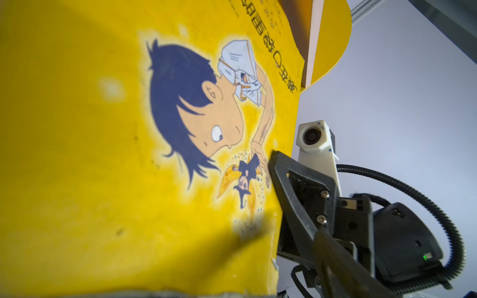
The gripper's vertical error to the yellow cartoon book at pixel <151, 93>, expressed in its own frame, is 7.8 cm up.
